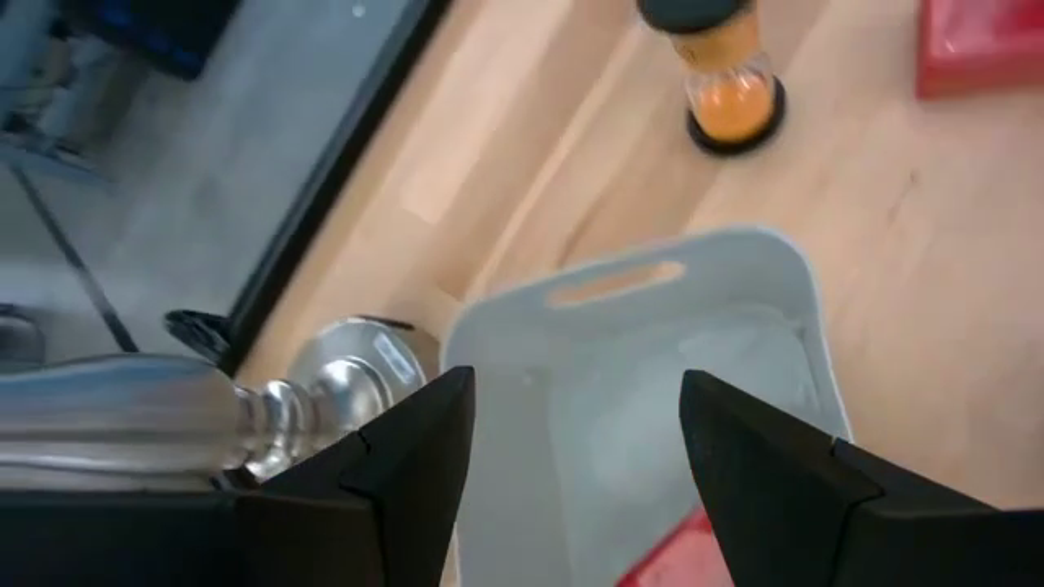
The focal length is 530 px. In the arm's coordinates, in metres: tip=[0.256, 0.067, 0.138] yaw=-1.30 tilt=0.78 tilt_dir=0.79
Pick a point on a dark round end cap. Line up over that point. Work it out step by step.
Dark round end cap: at (720, 147)
Where the gripper would land: (697, 432)
Gap right in the picture ≈ 0.026 m
Gap up in the picture ≈ 0.134 m
Picture right, in the arm's axes = (cos(yaw), sin(yaw)) = (cos(-1.30), sin(-1.30)) = (0.267, -0.964)
Picture up, in the arm's axes = (-sin(yaw), cos(yaw)) = (0.964, 0.267)
Move = gap right * picture right + gap up * picture up = 0.026 * (0.267, -0.964) + 0.134 * (0.964, 0.267) = (0.136, 0.011) m
Goal = tip + move = (0.256, 0.067) + (0.136, 0.011) = (0.392, 0.078) m
Distance to move = sqrt(0.136^2 + 0.011^2) = 0.136 m
Lined up already (within 0.02 m)? 0.136 >= 0.02, so no
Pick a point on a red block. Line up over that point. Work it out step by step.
Red block: at (981, 48)
Where the gripper would land: (697, 432)
Gap right in the picture ≈ 0.123 m
Gap up in the picture ≈ 0.135 m
Picture right, in the arm's axes = (cos(yaw), sin(yaw)) = (cos(-1.30), sin(-1.30)) = (0.267, -0.964)
Picture up, in the arm's axes = (-sin(yaw), cos(yaw)) = (0.964, 0.267)
Move = gap right * picture right + gap up * picture up = 0.123 * (0.267, -0.964) + 0.135 * (0.964, 0.267) = (0.163, -0.083) m
Goal = tip + move = (0.256, 0.067) + (0.163, -0.083) = (0.419, -0.016) m
Distance to move = sqrt(0.163^2 + (-0.083)^2) = 0.183 m
Lined up already (within 0.02 m)? 0.183 >= 0.02, so no
